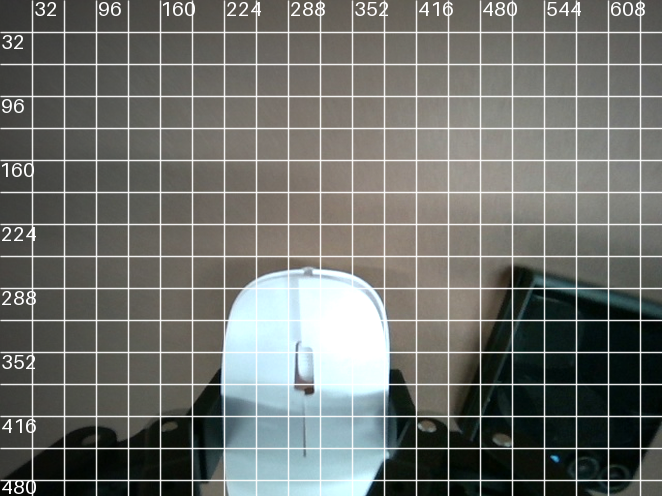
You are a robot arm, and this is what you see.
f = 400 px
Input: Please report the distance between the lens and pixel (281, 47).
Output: Around 0.146 metres
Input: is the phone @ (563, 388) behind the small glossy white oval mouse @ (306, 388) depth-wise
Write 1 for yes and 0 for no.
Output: 1
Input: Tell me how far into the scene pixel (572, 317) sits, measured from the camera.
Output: Around 0.149 metres
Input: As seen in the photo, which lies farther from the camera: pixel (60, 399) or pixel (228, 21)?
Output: Pixel (60, 399)
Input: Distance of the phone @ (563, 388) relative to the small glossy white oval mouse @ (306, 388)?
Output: Around 0.101 metres
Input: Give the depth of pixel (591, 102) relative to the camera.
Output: Around 0.147 metres
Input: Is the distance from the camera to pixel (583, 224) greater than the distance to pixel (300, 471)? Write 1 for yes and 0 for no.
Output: 1
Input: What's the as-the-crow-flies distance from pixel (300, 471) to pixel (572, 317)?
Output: Around 0.113 metres
